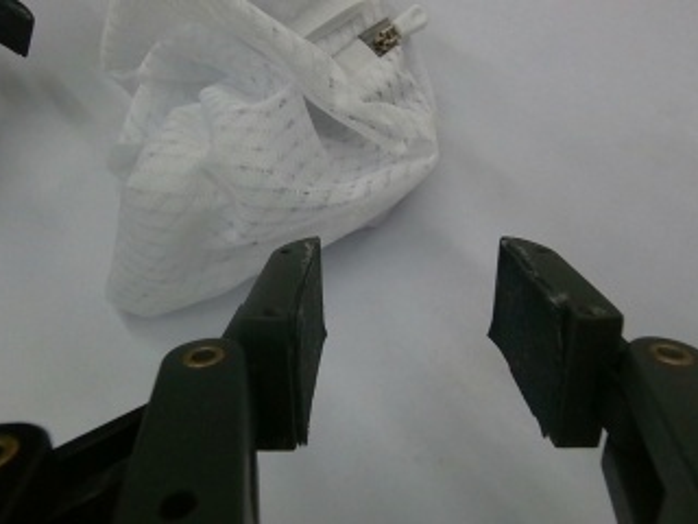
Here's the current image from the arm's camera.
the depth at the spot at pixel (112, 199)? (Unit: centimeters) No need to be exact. 24 centimeters
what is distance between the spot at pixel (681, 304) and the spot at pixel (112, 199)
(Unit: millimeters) 247 millimeters
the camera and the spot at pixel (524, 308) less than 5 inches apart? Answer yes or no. yes
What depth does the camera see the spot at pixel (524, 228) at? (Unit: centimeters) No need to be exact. 18 centimeters
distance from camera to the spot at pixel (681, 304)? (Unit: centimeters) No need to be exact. 15 centimeters
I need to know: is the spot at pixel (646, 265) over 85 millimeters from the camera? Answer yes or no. yes
